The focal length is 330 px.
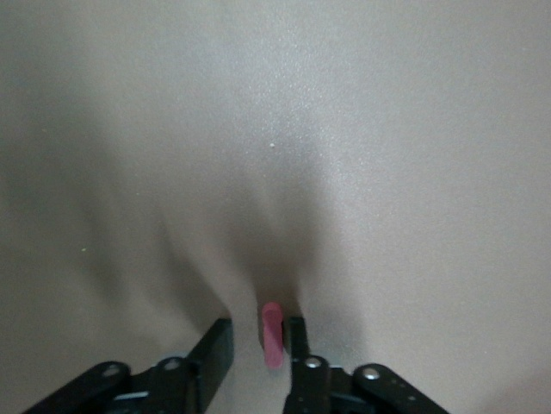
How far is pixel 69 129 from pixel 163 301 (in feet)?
0.275

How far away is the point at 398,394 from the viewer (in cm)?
9.9

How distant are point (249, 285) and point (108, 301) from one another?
64 millimetres

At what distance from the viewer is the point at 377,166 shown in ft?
0.482

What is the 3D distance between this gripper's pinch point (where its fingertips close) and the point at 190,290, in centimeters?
4.2

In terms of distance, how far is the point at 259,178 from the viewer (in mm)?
145

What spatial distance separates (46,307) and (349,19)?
0.599ft

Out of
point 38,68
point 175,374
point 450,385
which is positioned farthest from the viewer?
point 450,385

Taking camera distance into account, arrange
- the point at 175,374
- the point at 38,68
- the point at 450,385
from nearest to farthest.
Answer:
the point at 175,374 → the point at 38,68 → the point at 450,385

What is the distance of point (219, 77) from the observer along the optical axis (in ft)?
0.457

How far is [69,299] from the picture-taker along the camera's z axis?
0.487 feet

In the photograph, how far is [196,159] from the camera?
14.3cm

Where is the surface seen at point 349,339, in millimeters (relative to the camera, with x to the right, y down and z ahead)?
(34, 60, 157)

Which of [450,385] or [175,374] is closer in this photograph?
[175,374]

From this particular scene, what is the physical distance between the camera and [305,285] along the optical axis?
152 millimetres

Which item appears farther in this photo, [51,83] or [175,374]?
[51,83]

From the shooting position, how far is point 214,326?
150 millimetres

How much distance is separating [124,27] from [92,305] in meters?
0.120

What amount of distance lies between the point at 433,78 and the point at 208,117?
0.098 m

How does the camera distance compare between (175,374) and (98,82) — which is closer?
(175,374)

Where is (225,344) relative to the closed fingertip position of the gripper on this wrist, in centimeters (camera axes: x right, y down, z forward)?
(-1.3, -0.2, -1.4)

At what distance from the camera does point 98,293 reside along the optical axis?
0.488 feet

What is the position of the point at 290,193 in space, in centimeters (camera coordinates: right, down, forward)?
(0.5, -0.8, 14.7)

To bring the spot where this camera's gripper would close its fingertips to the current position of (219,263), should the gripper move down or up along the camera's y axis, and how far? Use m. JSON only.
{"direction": "up", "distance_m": 0.039}

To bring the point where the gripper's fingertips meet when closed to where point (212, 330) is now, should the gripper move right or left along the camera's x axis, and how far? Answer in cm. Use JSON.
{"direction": "left", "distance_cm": 1.9}

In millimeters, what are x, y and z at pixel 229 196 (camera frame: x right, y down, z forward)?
(-21, -6, 146)
